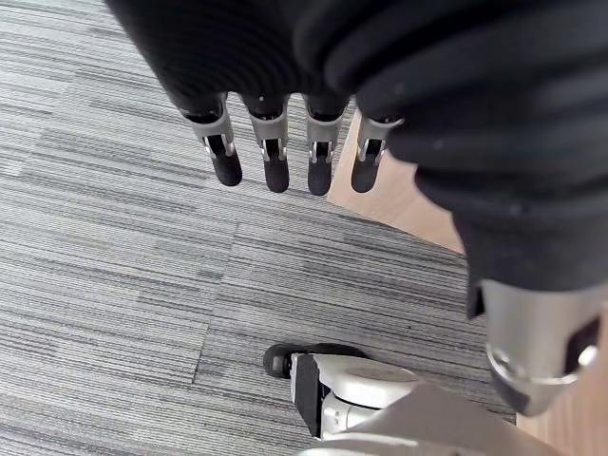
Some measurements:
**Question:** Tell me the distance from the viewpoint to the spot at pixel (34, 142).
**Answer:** 23.7 in

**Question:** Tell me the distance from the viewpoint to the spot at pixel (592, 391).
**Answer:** 18.9 in

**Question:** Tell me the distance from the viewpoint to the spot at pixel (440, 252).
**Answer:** 23.7 in

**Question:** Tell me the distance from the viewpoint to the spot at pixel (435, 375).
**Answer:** 20.9 in

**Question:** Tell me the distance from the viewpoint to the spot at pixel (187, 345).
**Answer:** 20.2 in

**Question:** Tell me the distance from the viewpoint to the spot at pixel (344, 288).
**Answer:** 22.3 in

